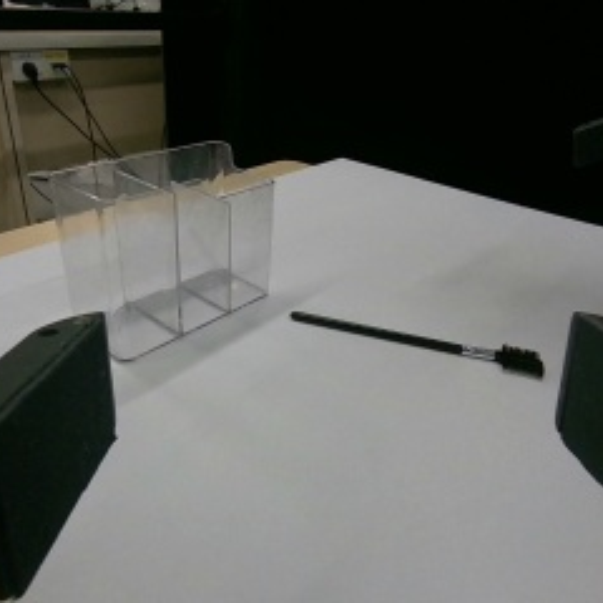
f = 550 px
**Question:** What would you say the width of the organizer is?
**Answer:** 5 in

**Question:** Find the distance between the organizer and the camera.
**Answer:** 12 in

